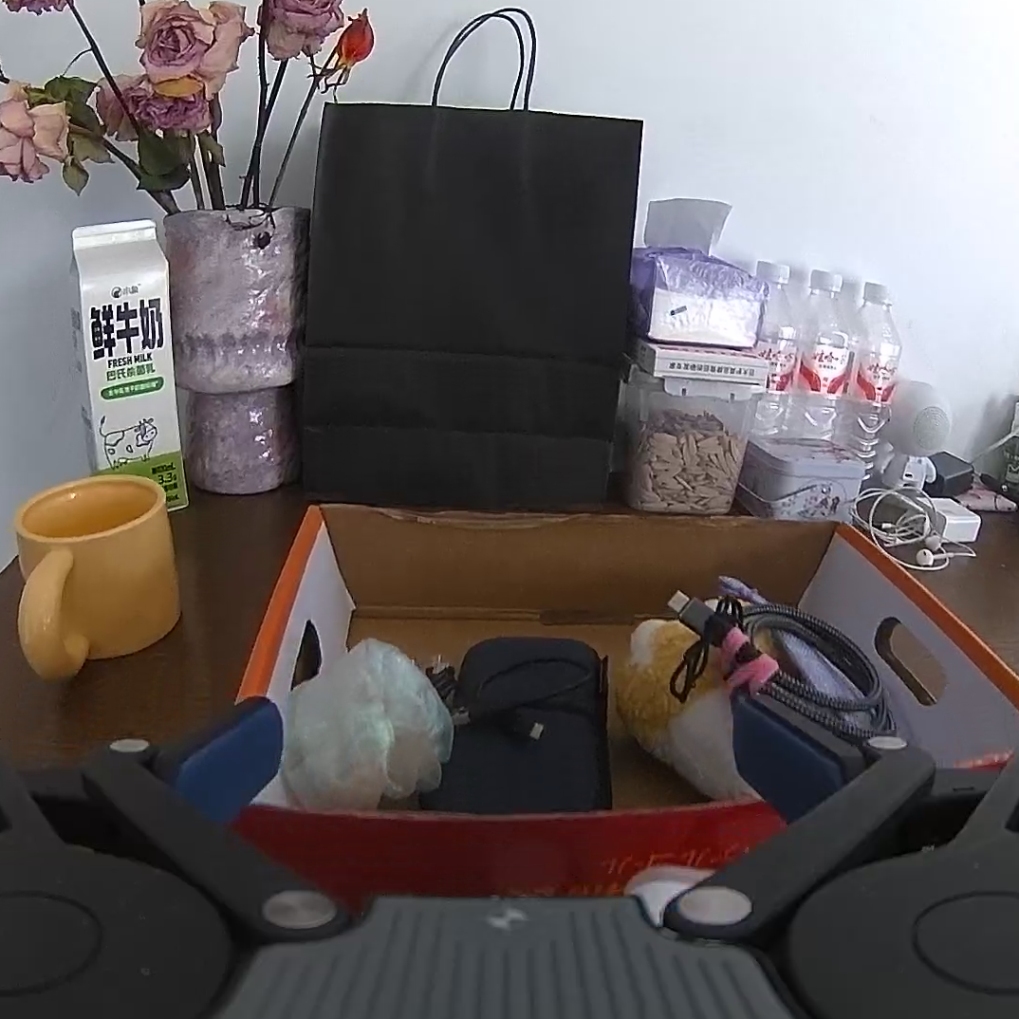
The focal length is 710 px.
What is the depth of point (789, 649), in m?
0.298
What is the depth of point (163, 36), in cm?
32.9
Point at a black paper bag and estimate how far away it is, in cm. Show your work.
Position in the image: (467, 304)
Edge pixels: (305, 296), (628, 321)
Apparent size = sqrt((628 - 305)^2 + (321 - 296)^2) = 324 px
Real size ≈ 25.1 cm
Distance = focal length * real size / apparent size = 710 * 25.1 / 324 = 55.0 cm
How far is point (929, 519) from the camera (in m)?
0.587
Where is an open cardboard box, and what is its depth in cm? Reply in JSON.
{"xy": [514, 854], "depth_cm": 19.3}
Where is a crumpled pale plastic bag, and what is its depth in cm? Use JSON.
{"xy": [362, 731], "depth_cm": 23.0}
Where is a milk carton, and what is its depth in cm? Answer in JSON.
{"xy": [125, 361], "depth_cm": 46.0}
